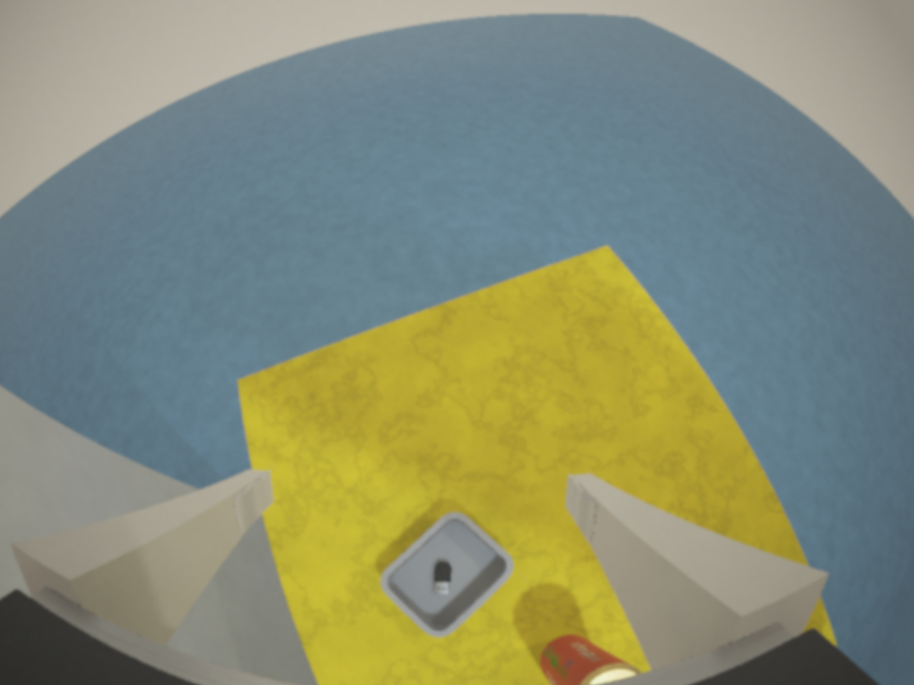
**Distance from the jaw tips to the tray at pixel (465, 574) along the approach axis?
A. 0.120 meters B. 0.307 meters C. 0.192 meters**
C

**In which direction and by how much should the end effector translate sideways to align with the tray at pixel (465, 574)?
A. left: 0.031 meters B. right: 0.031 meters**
B

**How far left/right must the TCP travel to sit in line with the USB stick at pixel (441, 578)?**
right: 0.009 meters

